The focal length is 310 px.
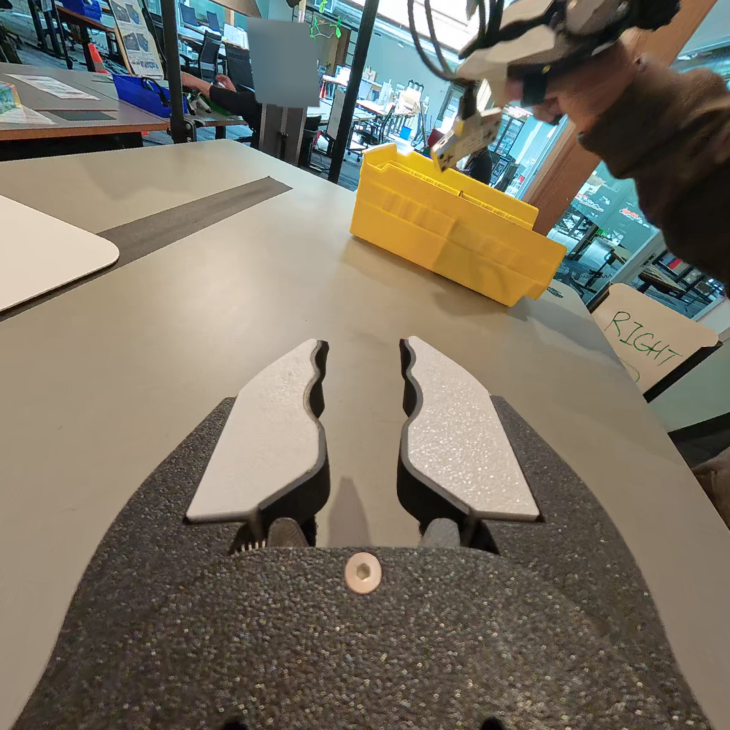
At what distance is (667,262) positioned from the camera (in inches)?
127.71

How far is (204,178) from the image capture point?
0.433 metres

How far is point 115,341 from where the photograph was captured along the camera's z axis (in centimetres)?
20.4

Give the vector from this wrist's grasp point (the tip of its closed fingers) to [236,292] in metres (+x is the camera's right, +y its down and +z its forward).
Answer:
(-0.116, -0.056, 0.135)

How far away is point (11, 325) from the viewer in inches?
7.40

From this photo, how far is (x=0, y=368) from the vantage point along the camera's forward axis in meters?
0.168

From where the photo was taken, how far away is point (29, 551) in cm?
12.3

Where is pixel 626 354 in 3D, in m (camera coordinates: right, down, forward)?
(0.632, -0.026, 0.741)

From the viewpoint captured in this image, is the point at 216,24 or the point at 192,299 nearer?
the point at 192,299

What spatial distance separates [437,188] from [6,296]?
0.401 m

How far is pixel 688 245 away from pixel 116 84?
8.545ft

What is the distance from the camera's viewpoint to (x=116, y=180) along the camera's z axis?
13.84 inches

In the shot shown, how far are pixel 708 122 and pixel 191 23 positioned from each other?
736.2cm

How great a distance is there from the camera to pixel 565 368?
37.9 cm

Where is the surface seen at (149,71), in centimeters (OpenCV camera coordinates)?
(-140.5, -191.0, 199.5)

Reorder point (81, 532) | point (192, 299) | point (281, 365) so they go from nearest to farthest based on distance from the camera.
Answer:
point (281, 365), point (81, 532), point (192, 299)

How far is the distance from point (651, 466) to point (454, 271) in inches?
12.19

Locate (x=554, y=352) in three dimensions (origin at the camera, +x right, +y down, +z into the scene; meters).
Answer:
(0.247, -0.017, 0.399)

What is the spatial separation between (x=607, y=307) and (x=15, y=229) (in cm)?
101.9

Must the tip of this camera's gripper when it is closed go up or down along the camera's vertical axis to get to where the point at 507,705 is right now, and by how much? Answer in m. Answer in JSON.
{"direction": "down", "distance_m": 0.052}

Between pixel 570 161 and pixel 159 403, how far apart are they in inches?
72.23

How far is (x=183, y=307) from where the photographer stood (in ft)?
0.803

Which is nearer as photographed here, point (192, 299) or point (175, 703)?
point (175, 703)

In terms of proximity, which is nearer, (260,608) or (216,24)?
(260,608)

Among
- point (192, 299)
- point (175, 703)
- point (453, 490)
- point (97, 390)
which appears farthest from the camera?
point (192, 299)

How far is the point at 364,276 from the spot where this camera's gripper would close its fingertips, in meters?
0.255

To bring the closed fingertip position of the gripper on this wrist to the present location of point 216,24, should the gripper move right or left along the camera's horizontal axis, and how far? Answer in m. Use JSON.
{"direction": "left", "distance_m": 2.311}
